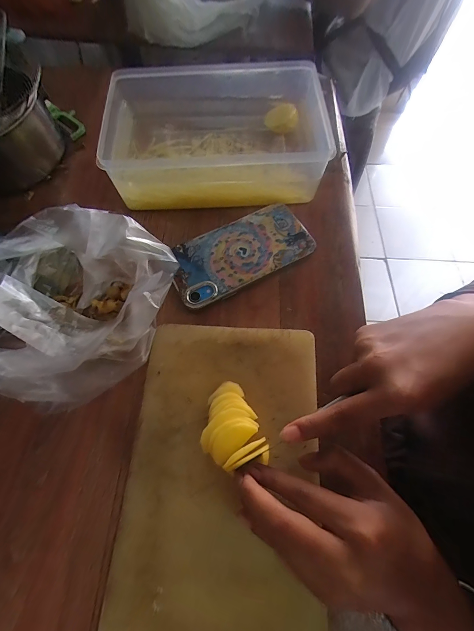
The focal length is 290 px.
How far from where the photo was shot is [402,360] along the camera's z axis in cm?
18.1

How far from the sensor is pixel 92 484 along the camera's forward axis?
0.743 feet

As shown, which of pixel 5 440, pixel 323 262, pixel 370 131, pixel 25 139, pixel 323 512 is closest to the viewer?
pixel 323 512

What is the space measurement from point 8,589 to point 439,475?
1.039ft

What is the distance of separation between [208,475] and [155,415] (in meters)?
0.064

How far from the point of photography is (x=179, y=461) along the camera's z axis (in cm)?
22.6

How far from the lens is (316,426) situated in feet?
0.640

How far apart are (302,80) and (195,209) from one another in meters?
0.198

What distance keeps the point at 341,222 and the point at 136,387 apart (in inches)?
10.94

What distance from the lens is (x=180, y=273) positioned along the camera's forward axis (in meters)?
0.293

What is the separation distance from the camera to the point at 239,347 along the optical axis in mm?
262

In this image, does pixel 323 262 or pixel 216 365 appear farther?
pixel 323 262

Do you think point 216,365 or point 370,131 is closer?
point 216,365

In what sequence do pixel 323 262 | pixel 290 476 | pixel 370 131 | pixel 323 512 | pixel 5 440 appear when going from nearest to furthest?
pixel 323 512
pixel 290 476
pixel 5 440
pixel 323 262
pixel 370 131

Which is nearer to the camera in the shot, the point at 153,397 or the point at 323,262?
the point at 153,397

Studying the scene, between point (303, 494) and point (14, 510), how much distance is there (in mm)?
217

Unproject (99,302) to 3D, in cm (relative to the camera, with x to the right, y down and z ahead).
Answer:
(-12.5, -1.2, 26.5)

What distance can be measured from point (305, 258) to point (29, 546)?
1.084 ft

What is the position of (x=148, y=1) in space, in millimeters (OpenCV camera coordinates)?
(-146, -515, 476)

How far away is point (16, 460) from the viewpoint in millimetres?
234

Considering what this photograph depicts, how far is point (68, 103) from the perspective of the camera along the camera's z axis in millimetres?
415

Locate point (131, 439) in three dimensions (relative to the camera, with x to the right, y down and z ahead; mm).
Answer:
(-87, 102, 237)

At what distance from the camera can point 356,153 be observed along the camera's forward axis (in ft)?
3.613
